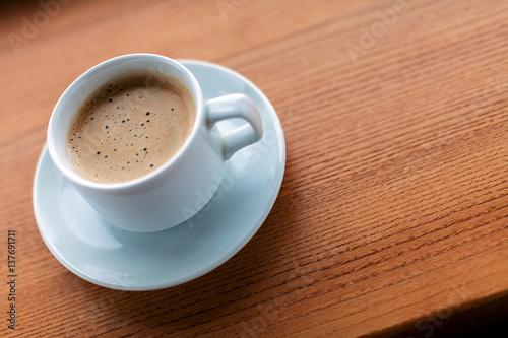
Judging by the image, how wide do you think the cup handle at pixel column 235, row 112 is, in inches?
Looks like 1.0in.
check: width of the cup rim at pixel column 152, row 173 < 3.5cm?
Nope
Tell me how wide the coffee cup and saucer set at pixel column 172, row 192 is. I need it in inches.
About 5.0in.
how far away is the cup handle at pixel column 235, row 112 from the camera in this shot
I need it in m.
About 0.306m.
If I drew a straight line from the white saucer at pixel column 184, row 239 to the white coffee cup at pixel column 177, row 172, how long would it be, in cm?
The distance is about 4.2cm.
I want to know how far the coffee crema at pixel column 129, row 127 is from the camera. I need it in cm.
Around 32.5cm.
